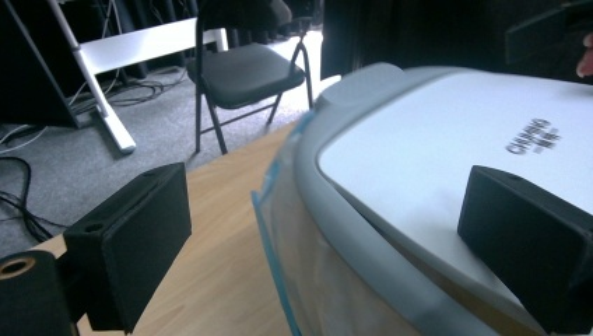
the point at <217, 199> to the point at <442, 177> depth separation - 327 mm
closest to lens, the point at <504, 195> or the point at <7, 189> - The point at <504, 195>
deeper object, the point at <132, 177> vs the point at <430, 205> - The point at <132, 177>
